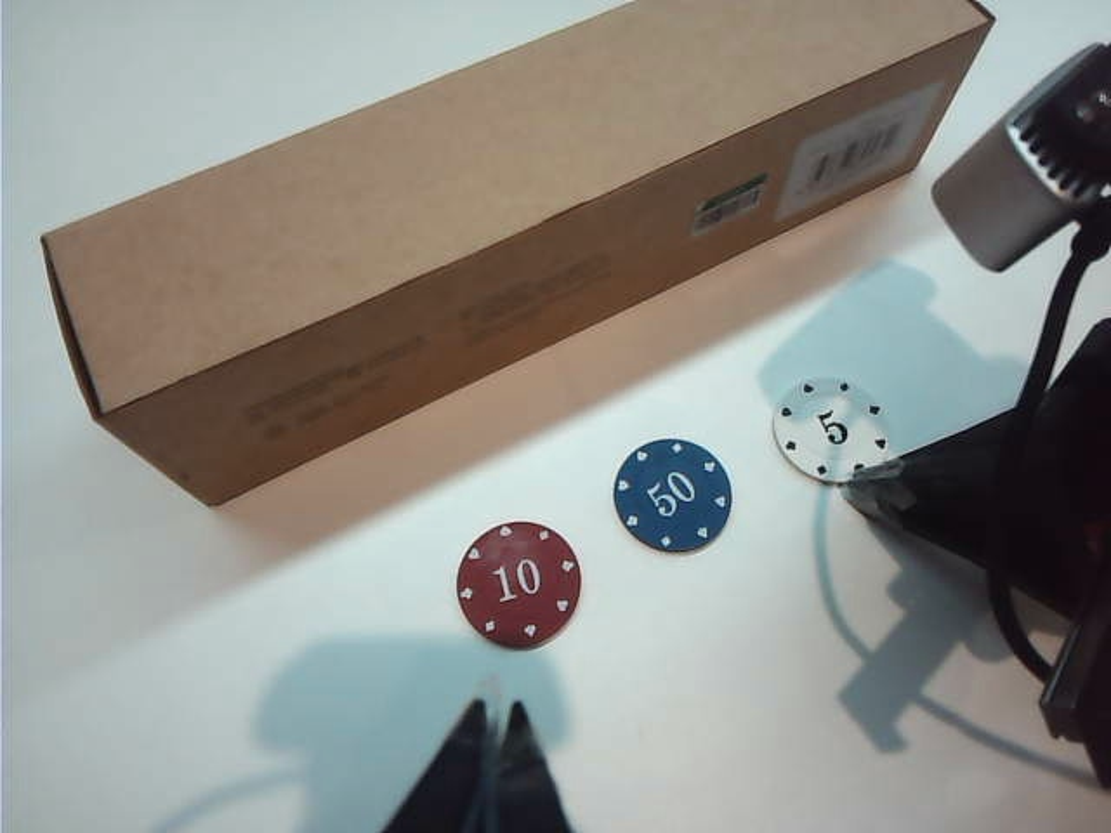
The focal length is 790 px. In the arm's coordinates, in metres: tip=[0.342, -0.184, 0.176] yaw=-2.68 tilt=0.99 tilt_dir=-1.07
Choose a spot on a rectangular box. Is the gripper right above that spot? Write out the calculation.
Rectangular box: at (521, 226)
Spot straight below the gripper: (560, 793)
Offset right in the picture ≈ -0.011 m
Offset up in the picture ≈ 0.140 m
Picture right, in the arm's axes = (cos(yaw), sin(yaw)) = (cos(-2.68), sin(-2.68)) = (-0.895, -0.445)
Picture up, in the arm's axes = (-sin(yaw), cos(yaw)) = (0.445, -0.895)
Move = offset right × picture right + offset up × picture up = -0.011 × (-0.895, -0.445) + 0.140 × (0.445, -0.895) = (0.072, -0.120) m
New position = tip + move = (0.342, -0.184) + (0.072, -0.120) = (0.414, -0.304) m
Distance to move = √(0.072² + (-0.120)²) = 0.140 m
Lined up (within 0.02 m)? 0.140 ≥ 0.02, so no
